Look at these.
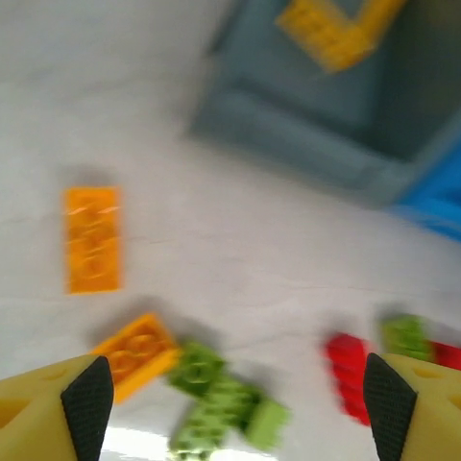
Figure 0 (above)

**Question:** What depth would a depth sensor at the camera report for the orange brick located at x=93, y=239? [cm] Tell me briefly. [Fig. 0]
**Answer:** Somewhere near 22.6 cm.

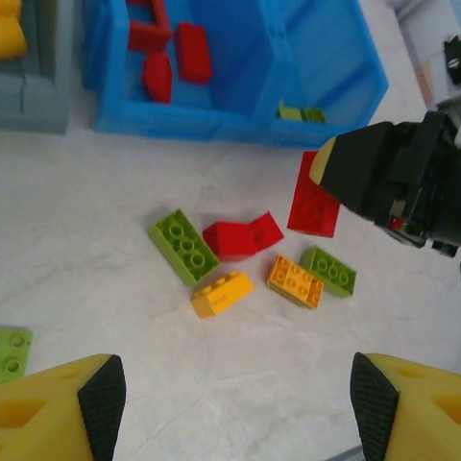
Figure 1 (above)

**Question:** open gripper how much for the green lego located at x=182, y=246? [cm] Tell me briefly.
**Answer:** About 3.5 cm, judging by the image.

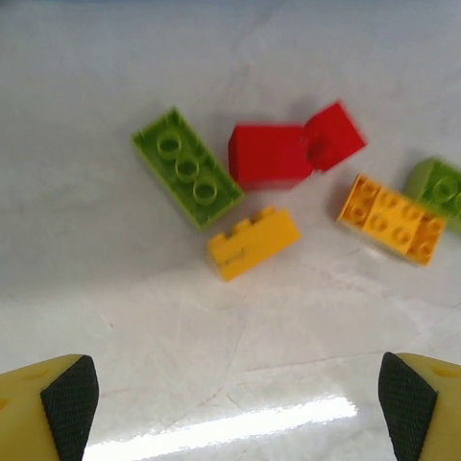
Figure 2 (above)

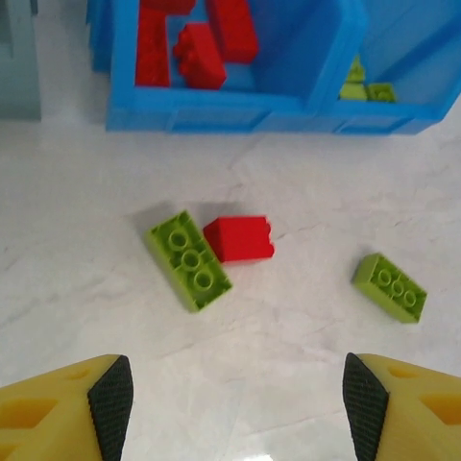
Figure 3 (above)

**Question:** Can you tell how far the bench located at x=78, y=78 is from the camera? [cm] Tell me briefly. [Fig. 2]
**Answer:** Approximately 22.5 cm.

